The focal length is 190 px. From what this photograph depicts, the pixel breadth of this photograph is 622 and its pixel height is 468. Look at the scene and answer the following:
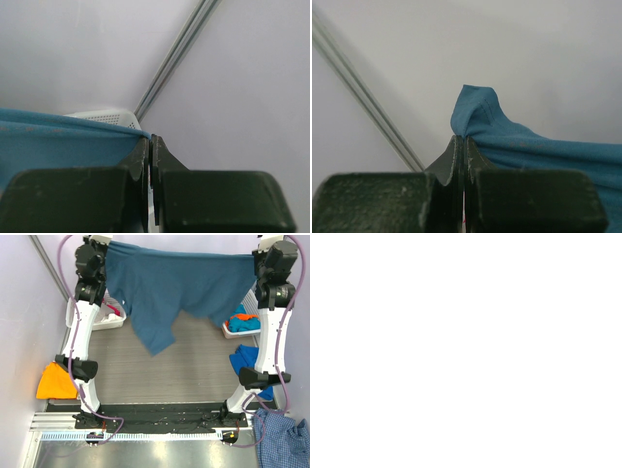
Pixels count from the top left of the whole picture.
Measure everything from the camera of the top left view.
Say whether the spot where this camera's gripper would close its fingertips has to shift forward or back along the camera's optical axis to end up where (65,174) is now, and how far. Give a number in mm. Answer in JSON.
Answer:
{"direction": "back", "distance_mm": 115}

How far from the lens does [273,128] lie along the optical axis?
31.4 centimetres

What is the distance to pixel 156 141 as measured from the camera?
12.6 centimetres

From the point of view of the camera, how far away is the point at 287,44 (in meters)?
0.29

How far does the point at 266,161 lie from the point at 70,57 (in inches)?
18.37

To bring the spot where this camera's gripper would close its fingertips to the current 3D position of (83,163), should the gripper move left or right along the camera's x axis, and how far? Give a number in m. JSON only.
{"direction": "left", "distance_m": 0.059}

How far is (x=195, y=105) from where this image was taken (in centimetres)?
47.0

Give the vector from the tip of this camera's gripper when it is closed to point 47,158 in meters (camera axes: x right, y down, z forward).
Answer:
(-0.087, 0.017, 0.007)

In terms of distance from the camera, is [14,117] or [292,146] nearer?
[14,117]

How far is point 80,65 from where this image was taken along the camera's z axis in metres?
0.48

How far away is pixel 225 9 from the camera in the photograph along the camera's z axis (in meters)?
0.39

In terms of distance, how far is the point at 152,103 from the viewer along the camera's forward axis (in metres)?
0.65

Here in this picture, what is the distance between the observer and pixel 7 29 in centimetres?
36.2

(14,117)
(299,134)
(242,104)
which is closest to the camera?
(14,117)

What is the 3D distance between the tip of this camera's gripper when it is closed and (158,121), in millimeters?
468

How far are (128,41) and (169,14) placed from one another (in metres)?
0.11

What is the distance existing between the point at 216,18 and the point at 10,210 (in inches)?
18.47

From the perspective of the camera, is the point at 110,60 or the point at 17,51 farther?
the point at 110,60

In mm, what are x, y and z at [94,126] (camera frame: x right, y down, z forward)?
(-46, 8, 144)

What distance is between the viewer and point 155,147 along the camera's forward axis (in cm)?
11.2

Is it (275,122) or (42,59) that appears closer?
(275,122)

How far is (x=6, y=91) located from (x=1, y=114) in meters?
0.46

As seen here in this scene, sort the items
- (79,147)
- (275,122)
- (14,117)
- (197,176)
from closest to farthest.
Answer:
(197,176), (14,117), (79,147), (275,122)

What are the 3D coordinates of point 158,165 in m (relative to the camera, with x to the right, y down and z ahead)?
(0.001, 0.022, 0.086)

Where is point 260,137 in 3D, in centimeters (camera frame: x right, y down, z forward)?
(18.5, 3.7, 33.3)

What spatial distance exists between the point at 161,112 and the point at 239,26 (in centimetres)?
31.9

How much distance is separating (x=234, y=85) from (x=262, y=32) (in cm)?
10.1
